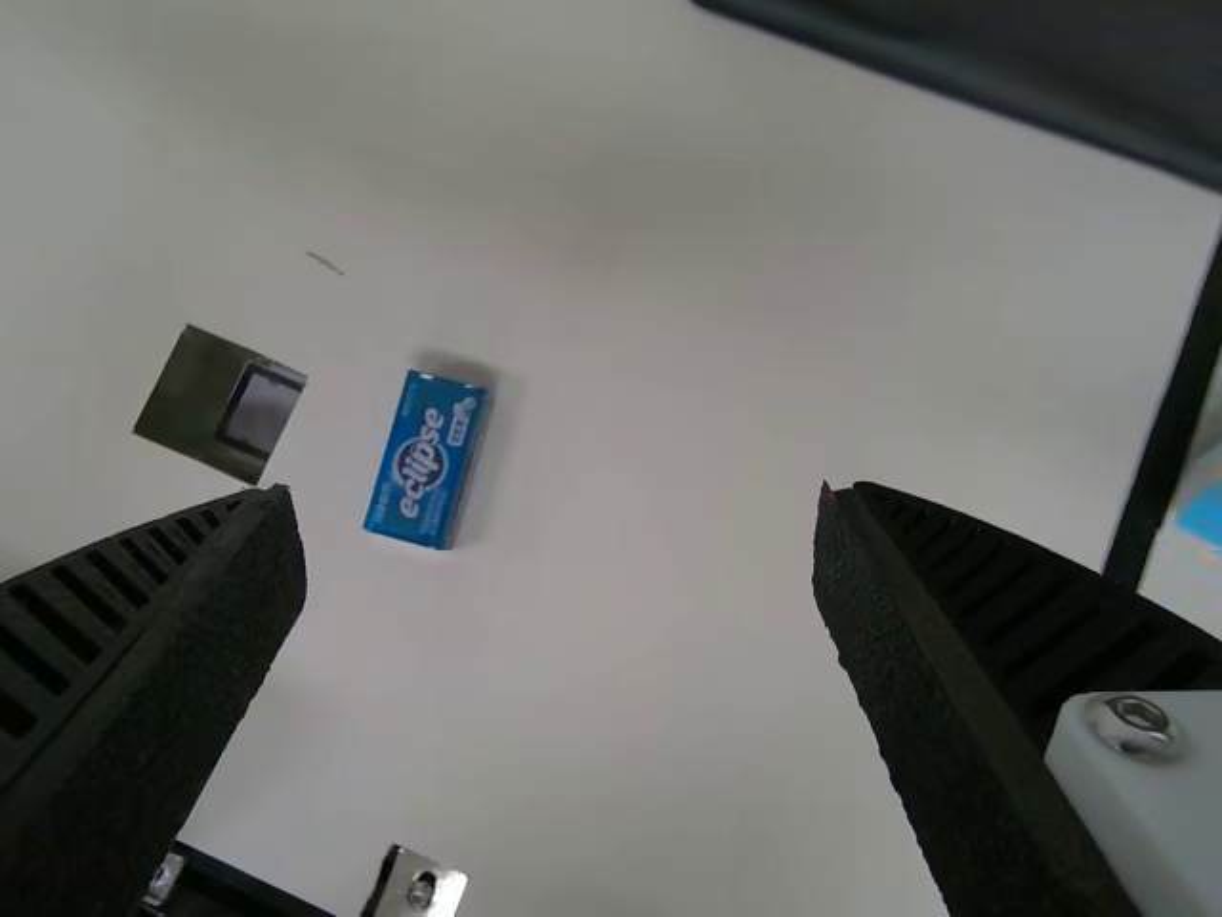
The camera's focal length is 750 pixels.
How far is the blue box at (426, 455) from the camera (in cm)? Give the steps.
True size ≈ 7.6 cm
Endpoints: (406, 540), (446, 379)
Apparent size = √((446 − 406)² + (540 − 379)²) = 166 px
Distance = focal length × true size ÷ apparent size = 750 × 7.6 ÷ 166 = 34.3 cm
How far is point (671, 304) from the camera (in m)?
0.37
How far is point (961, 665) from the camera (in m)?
0.07
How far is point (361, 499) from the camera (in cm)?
36.4
